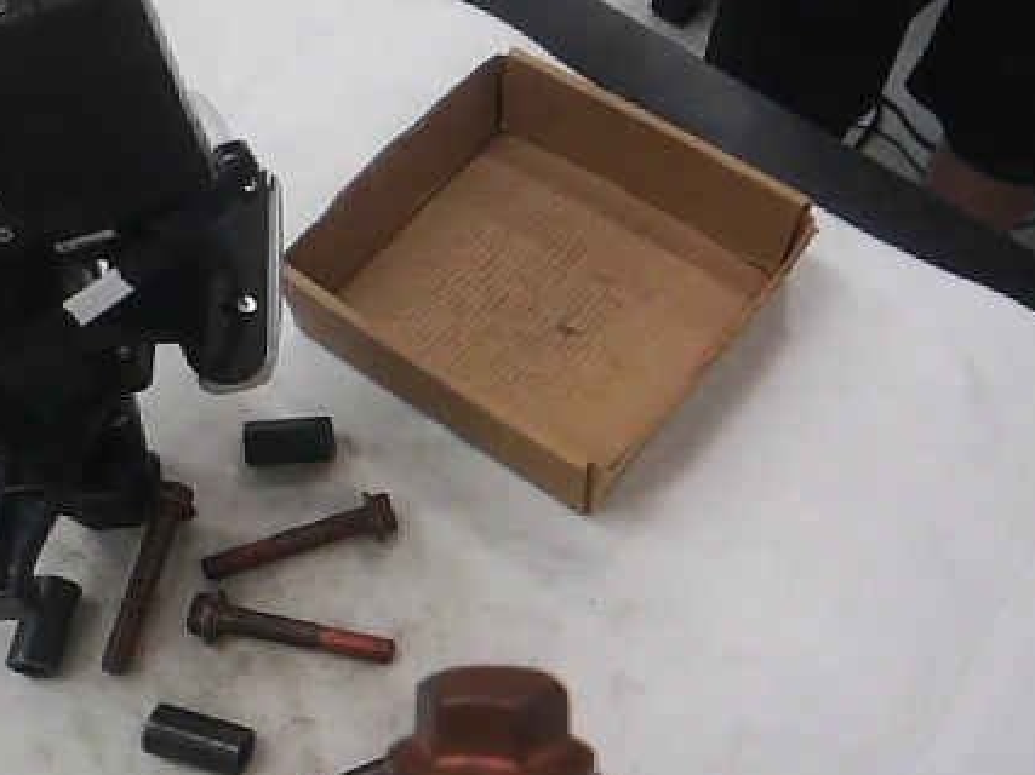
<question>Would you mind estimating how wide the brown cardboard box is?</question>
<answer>approx. 0.16m</answer>
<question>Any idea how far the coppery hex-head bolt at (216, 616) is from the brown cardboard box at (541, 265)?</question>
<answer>approx. 0.21m</answer>
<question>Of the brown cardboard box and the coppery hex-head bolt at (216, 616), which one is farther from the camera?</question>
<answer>the brown cardboard box</answer>
